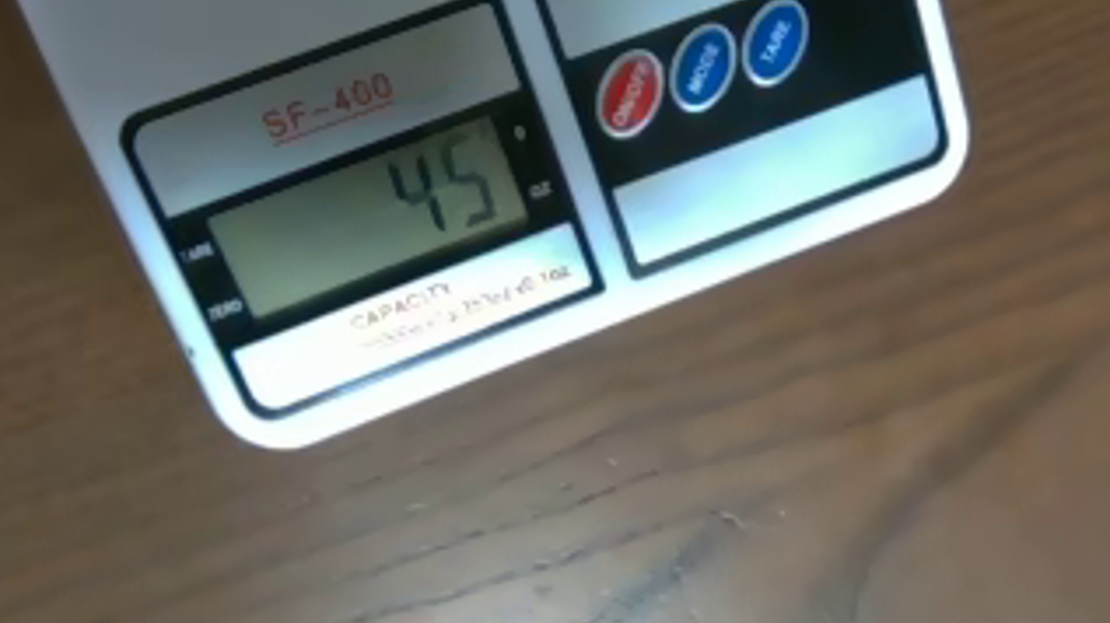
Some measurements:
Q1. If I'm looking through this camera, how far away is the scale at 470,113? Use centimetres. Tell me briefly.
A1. Seen from the camera, the scale at 470,113 lies at a depth of 19.6 centimetres.

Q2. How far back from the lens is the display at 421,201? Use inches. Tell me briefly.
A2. In this image, the depth of the display at 421,201 is roughly 7.8 inches.

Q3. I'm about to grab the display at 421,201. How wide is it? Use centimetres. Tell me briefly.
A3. A gripper closing on the display at 421,201 needs an opening of about 1.9 centimetres.

